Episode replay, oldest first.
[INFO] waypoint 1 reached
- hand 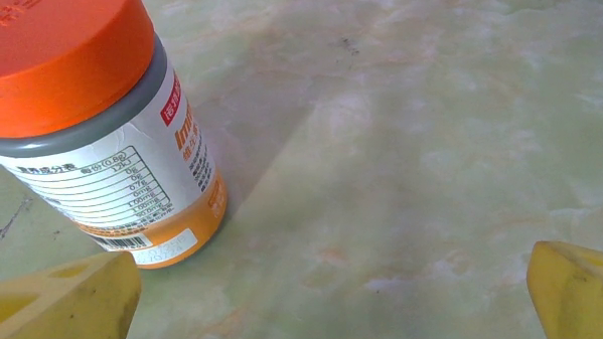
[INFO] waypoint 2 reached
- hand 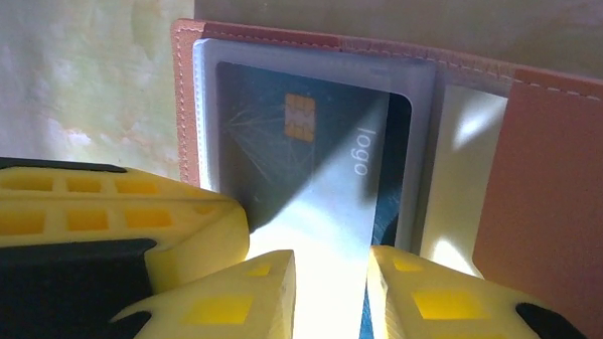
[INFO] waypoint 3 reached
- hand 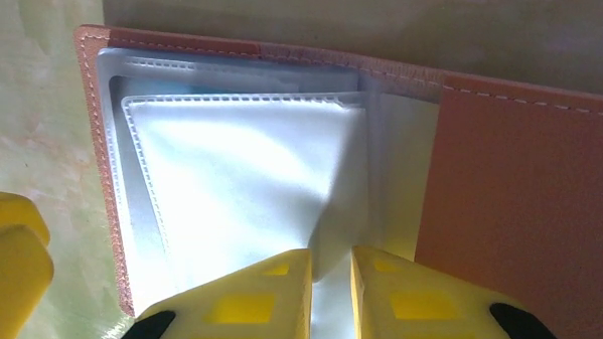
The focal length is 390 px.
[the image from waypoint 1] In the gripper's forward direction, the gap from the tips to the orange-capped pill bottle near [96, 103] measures 14 millimeters.
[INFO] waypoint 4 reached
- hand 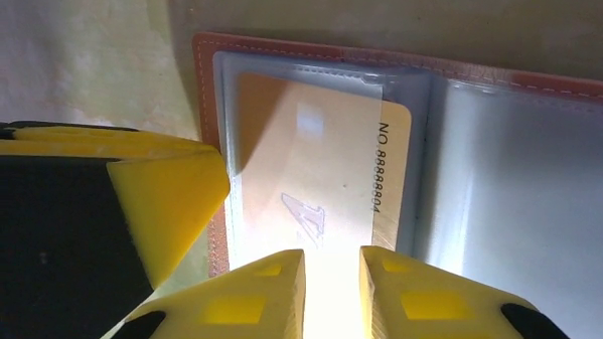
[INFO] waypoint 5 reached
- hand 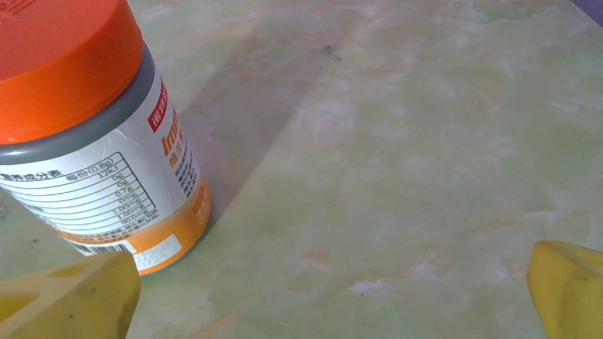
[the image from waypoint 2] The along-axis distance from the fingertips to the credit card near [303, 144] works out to 14 millimeters.
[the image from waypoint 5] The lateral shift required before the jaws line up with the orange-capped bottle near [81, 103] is 59 millimeters left.
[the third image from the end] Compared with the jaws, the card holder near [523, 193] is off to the right.
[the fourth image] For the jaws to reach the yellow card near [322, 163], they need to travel 2 millimeters left, 15 millimeters up and 21 millimeters forward.
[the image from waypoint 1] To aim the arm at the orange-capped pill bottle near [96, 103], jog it 55 millimeters left and 36 millimeters up.
